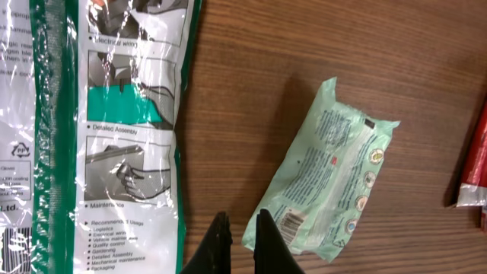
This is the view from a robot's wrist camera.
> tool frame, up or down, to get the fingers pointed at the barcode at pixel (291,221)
down
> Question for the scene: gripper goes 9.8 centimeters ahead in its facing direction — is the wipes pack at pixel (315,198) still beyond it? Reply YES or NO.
NO
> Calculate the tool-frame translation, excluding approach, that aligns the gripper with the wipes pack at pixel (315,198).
5.0 centimeters to the right / 4.0 centimeters down
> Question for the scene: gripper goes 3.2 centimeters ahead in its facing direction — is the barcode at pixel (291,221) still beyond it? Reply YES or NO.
YES
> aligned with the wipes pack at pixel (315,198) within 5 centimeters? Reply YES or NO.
NO
